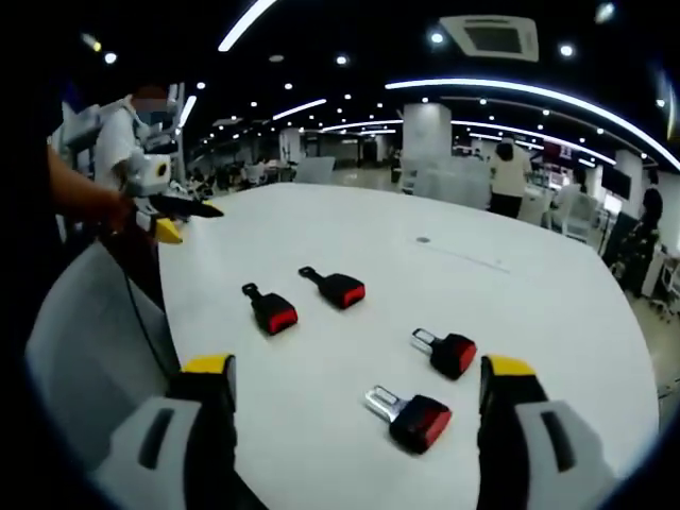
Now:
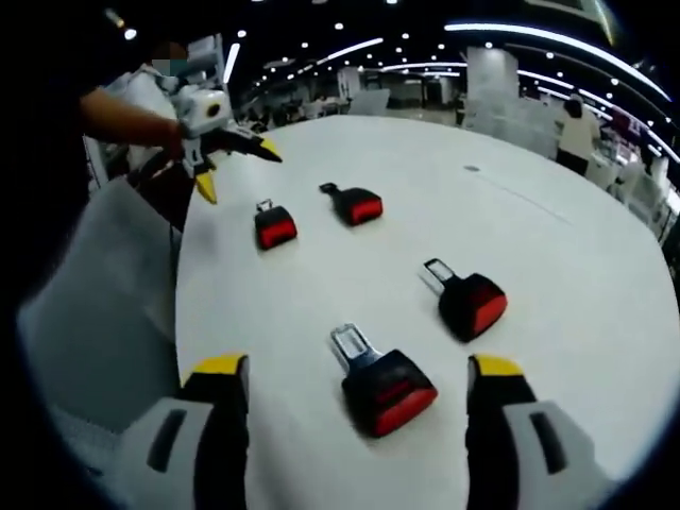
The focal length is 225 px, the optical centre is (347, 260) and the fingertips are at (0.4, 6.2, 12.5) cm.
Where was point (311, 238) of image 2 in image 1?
[310, 321]
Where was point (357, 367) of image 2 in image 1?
[396, 411]
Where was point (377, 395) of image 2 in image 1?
[413, 428]
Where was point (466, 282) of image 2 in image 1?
[446, 340]
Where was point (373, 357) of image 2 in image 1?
[404, 403]
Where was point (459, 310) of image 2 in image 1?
[446, 360]
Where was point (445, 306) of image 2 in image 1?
[435, 360]
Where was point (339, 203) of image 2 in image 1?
[325, 288]
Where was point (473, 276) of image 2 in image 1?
[449, 336]
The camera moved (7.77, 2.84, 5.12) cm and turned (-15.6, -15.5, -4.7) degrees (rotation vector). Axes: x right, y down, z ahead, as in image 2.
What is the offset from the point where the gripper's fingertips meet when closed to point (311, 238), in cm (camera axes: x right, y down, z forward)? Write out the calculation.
In image 1: (310, 321)
Lens distortion: small
With the camera's turn undone = (310, 321) rotated by (15.6, 15.5, 4.7) degrees = (370, 257)
Parallax in x = 370 - 311 = 59 px
Pixels from centre = 370 - 347 = 23 px
Depth = (focal length × move right - pixels from centre × move ahead) / parallax = (225 × 7.77 - 23 × 5.12) / 59 = (1748.25 - 117.76) / 59 = 1630.49 / 59 = 27.6 cm
Right of the camera = (x - centre x) × depth / focal length = (311 - 347) × 27.6 / 225 = -4.4 cm
Down from the camera = (y - centre y) × depth / focal length = (238 - 260) × 27.6 / 225 = -2.7 cm
Offset = (right, down, depth) - fingertips = (-4.4, -2.7, 27.6) - (0.4, 6.2, 12.5) = (-4.8, -8.9, 15.1) cm
Between the fingers? no
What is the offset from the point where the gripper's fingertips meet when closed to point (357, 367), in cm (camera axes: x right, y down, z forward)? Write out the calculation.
In image 1: (396, 411)
Lens distortion: noticeable, but triangulation still works here
With the camera's turn undone = (396, 411) rotated by (15.6, 15.5, 4.7) degrees = (444, 348)
Parallax in x = 444 - 357 = 87 px
Pixels from centre = 444 - 347 = 97 px
Depth = (focal length × move right - pixels from centre × move ahead) / parallax = (225 × 7.77 - 97 × 5.12) / 87 = (1748.25 - 496.64) / 87 = 1251.61 / 87 = 14.4 cm
Right of the camera ≈ 0.7 cm
Down from the camera ≈ 7.4 cm
Offset = (right, down, depth) - fingertips = (0.7, 7.4, 14.4) - (0.4, 6.2, 12.5) = (0.3, 1.2, 1.9) cm
Between the fingers? no
